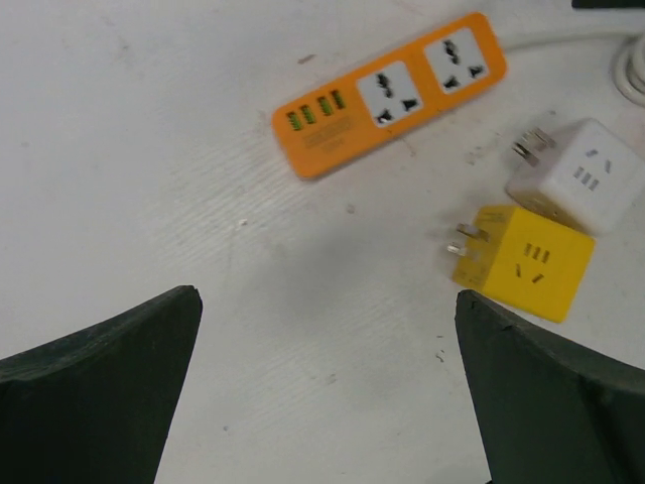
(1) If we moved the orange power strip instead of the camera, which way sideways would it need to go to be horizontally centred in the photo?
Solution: Left.
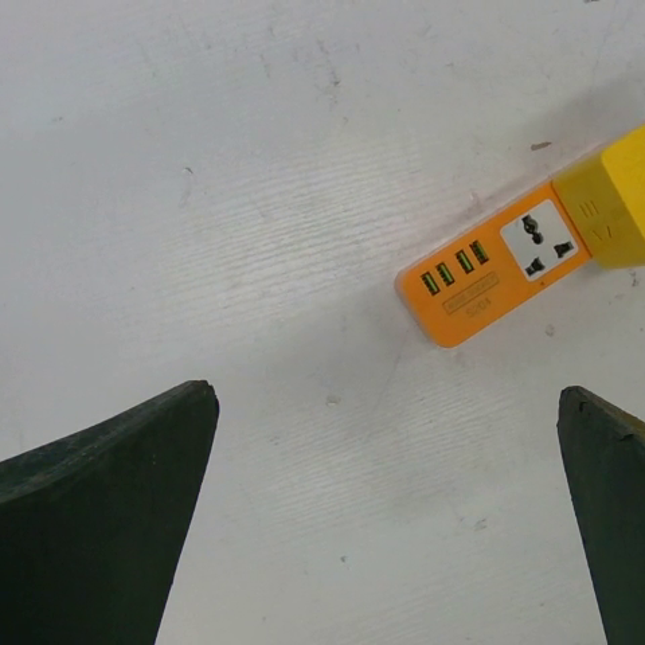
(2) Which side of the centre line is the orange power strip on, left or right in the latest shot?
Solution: Right.
